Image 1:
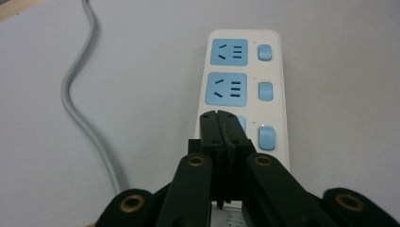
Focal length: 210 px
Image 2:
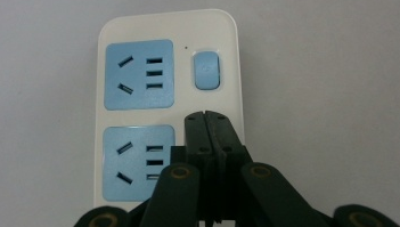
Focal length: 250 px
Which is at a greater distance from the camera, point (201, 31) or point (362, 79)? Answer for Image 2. Point (362, 79).
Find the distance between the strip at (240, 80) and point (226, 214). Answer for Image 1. 11.0cm.
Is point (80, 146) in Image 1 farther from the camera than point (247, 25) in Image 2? Yes.
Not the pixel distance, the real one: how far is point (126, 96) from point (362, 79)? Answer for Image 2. 13.0cm.
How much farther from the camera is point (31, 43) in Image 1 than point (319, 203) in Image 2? 14.0cm.
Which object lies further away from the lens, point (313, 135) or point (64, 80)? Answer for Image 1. Point (64, 80).
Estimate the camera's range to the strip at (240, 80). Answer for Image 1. 18.2cm.
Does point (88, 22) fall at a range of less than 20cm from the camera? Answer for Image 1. No.
